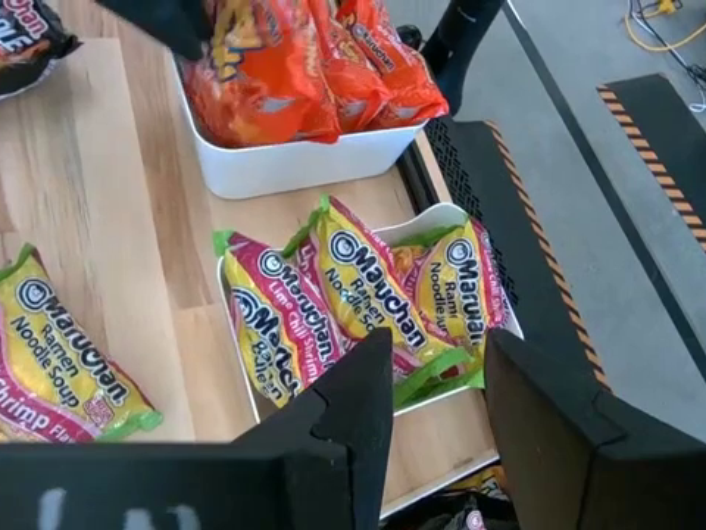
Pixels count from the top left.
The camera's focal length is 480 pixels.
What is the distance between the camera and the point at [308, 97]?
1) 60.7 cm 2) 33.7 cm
2) 33.7 cm
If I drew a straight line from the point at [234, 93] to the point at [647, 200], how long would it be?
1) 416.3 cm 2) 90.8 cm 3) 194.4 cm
3) 194.4 cm
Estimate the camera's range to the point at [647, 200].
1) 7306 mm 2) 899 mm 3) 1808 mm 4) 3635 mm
3) 1808 mm
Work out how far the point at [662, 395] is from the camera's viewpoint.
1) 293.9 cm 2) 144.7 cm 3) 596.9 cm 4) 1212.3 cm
2) 144.7 cm
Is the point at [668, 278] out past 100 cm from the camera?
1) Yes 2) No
1) Yes
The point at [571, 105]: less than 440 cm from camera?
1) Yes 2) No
1) Yes
